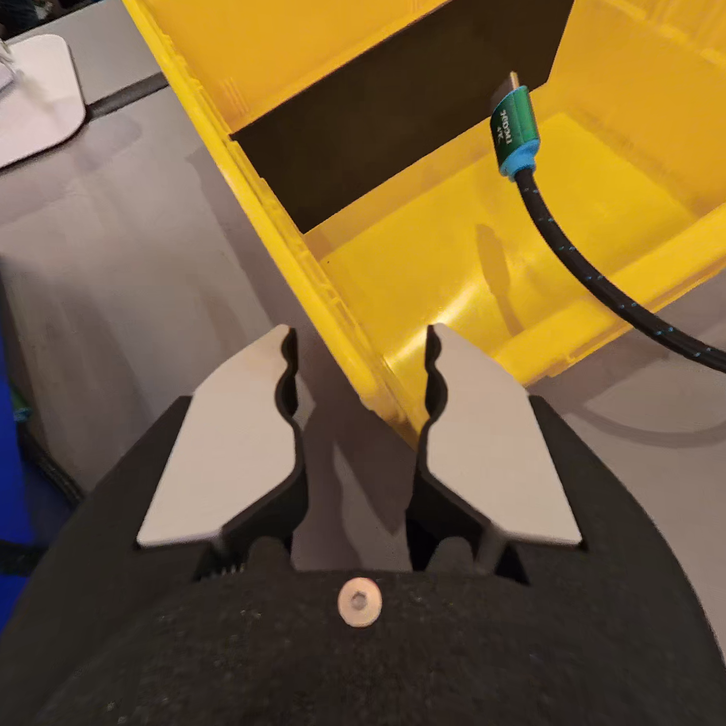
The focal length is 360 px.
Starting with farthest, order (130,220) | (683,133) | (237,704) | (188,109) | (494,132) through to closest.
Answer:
(130,220)
(683,133)
(494,132)
(188,109)
(237,704)

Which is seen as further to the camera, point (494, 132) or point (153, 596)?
point (494, 132)

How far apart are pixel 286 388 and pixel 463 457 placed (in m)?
0.050

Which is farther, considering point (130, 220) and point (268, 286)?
point (130, 220)

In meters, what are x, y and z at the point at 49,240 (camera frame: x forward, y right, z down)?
(0.248, -0.218, -0.085)

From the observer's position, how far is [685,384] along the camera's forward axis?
0.170 m

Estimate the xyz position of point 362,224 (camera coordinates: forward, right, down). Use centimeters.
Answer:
(21.4, 0.0, -8.4)

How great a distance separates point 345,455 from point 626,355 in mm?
149

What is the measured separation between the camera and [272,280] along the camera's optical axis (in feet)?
0.711

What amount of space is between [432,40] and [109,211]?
235 mm

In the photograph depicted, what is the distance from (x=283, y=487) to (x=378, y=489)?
4.29 inches

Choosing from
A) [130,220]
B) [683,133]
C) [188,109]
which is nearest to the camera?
[188,109]

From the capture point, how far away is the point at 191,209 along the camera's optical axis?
244mm

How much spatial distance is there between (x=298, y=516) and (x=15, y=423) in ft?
0.692

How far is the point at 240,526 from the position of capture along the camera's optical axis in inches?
2.50

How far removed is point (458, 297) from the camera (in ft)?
0.634

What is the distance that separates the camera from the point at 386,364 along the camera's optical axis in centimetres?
18.7

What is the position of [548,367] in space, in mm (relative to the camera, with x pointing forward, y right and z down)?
(129, 67, 2)

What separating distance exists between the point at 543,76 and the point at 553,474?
257 millimetres

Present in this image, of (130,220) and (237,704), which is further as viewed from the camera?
(130,220)

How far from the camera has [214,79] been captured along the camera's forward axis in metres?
0.226

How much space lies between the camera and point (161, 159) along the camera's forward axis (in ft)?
0.867

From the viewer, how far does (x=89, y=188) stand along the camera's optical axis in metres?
0.262
